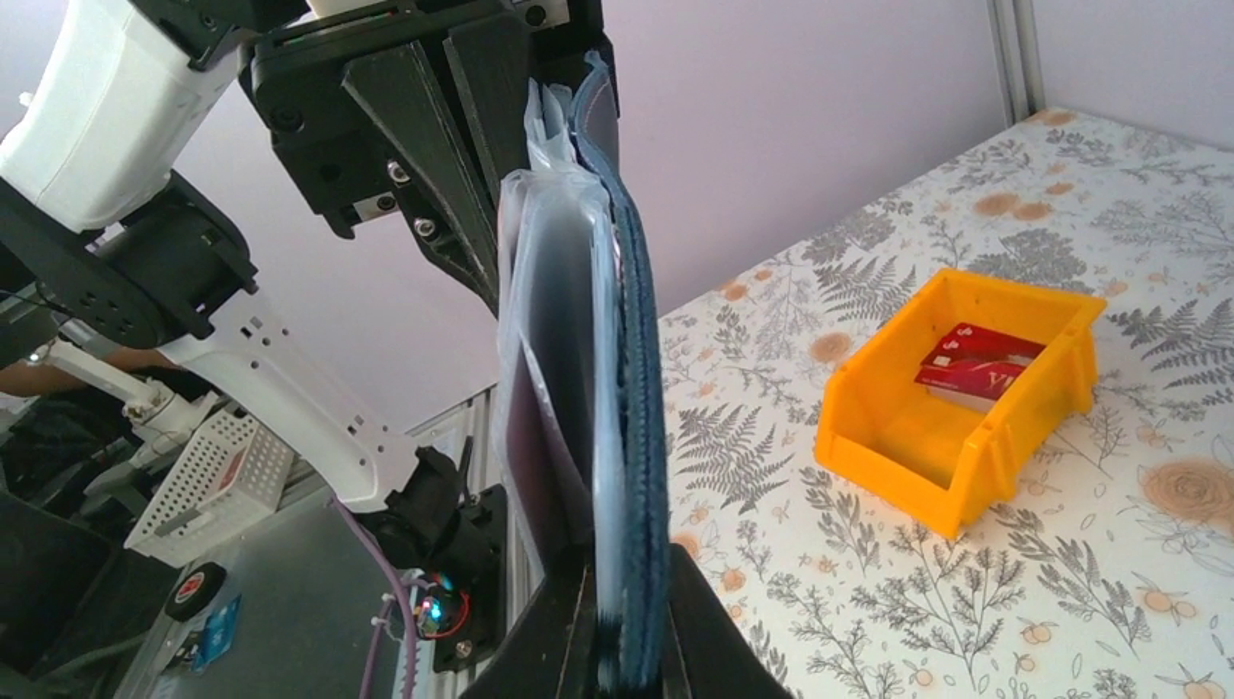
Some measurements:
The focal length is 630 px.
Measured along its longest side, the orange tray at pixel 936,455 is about 0.184m.
